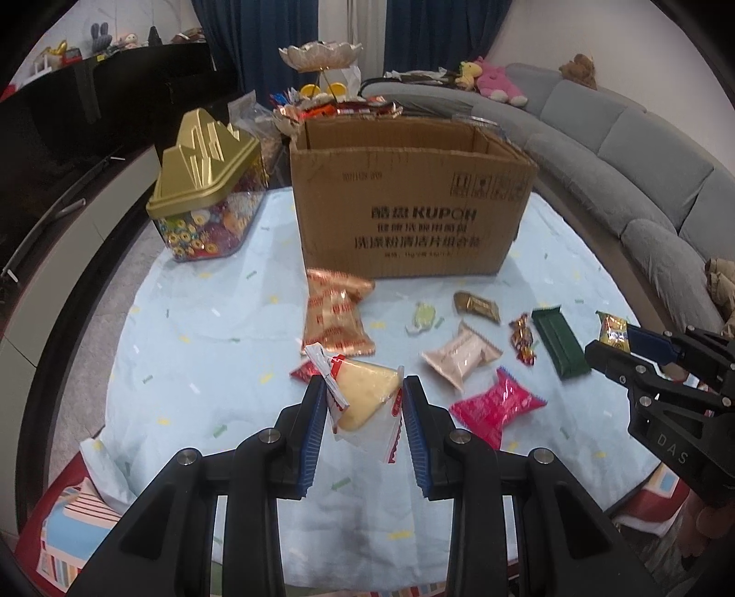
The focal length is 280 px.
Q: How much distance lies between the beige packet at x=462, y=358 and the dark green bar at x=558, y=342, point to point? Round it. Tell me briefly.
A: I get 0.13 m.
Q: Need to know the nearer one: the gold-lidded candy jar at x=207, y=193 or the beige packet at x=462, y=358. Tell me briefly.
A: The beige packet is nearer the lens.
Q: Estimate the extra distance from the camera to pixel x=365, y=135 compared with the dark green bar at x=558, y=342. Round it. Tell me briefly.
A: Approximately 0.05 m.
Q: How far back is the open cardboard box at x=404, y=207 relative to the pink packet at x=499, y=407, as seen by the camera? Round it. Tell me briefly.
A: It's 0.05 m deeper.
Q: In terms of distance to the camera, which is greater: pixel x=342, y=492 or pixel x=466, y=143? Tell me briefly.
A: The farther one is pixel x=466, y=143.
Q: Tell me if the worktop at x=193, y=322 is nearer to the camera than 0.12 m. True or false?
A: False
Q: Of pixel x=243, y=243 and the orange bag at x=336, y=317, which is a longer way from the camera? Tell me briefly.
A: I think pixel x=243, y=243.
